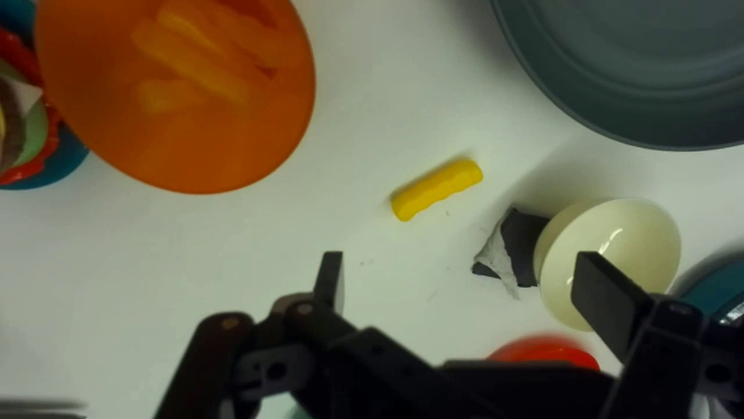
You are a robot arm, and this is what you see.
How broad is the yellow stick at 437,190?
Approx. 0.6 inches
Okay, and how long is the yellow stick at 437,190?
Approx. 2.1 inches
For the yellow stick at 437,190 and the orange cup at 197,165, which is farther from the camera?
The yellow stick
Determine the distance from the yellow stick at 437,190 to the orange cup at 197,165.
Approx. 5.2 inches
